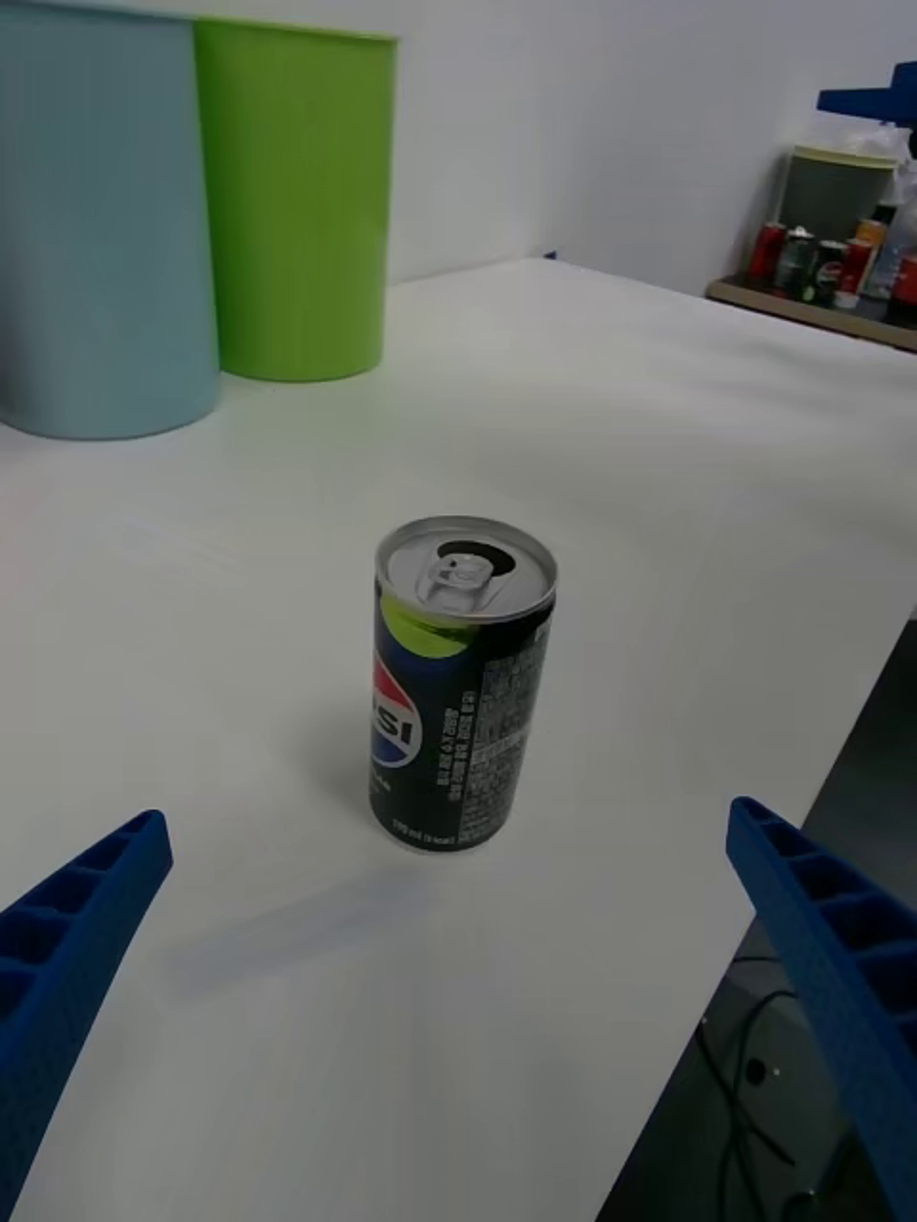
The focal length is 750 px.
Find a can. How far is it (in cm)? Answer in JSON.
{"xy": [459, 631], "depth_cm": 19.7}
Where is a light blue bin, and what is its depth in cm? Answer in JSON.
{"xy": [106, 291], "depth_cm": 43.0}
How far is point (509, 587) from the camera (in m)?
0.210
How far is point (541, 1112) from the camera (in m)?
0.194
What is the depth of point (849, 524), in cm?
46.9
